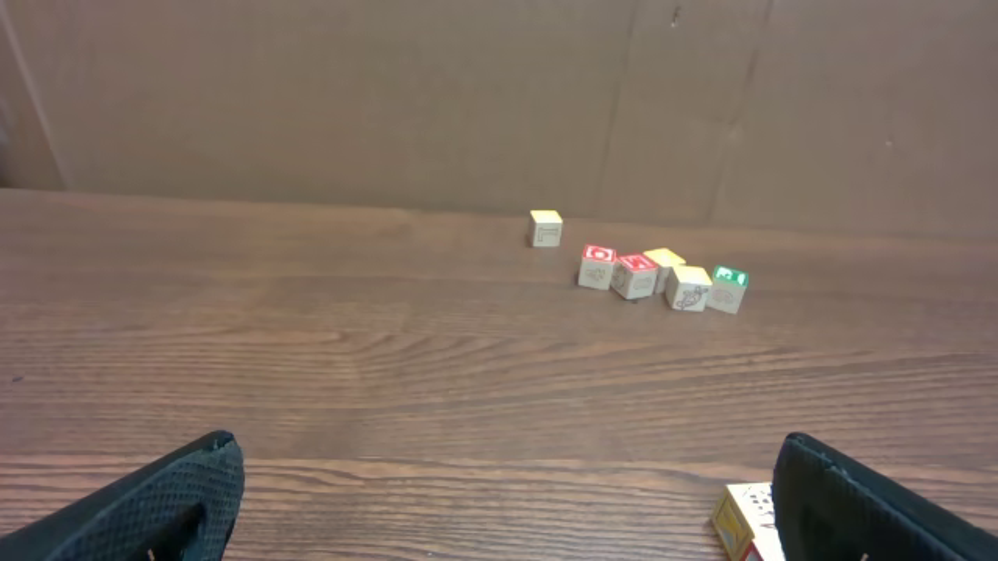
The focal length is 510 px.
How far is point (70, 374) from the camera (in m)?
0.330
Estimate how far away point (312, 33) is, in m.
0.523
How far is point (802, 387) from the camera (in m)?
0.378
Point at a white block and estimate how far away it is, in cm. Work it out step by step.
Position in the image: (688, 285)
Edge pixels: (686, 310), (691, 267)
Size in the image = sqrt((691 - 686)**2 + (310 - 267)**2) = 43 px
Physical size ~ 3.9 cm
Distance from the camera = focal length * physical size / size in the image = 510 * 3.9 / 43 = 46.3 cm
